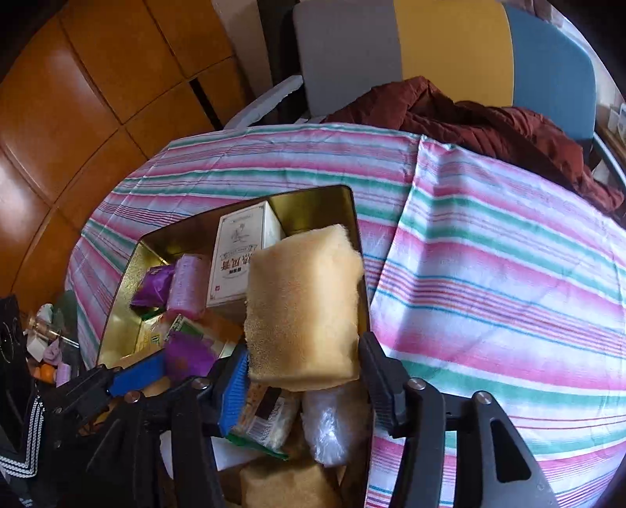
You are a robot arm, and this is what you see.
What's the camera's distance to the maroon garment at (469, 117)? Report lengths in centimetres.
29.6 centimetres
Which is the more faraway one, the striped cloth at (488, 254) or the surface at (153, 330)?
The surface at (153, 330)
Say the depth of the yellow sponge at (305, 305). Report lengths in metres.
0.098 metres
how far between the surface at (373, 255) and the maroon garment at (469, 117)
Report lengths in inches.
14.7 inches
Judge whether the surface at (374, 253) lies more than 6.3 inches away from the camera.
Yes
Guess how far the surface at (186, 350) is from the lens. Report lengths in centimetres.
14.2 centimetres
